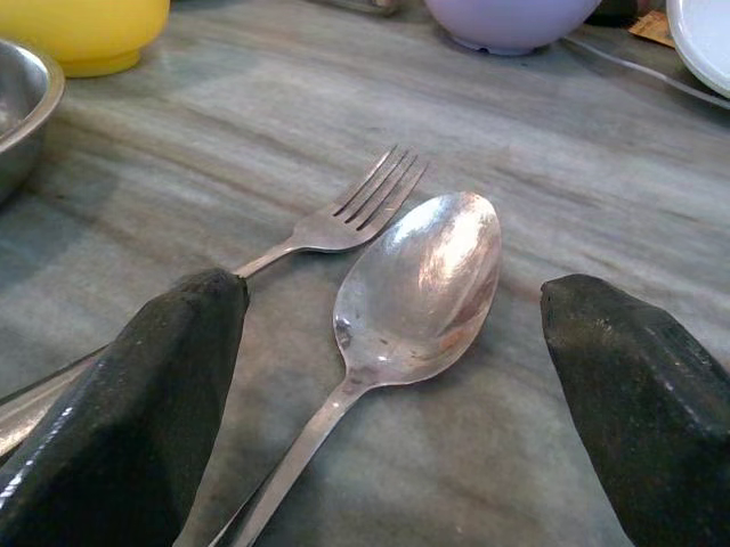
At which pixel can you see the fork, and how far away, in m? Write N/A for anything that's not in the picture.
<341, 223>, 0.162 meters
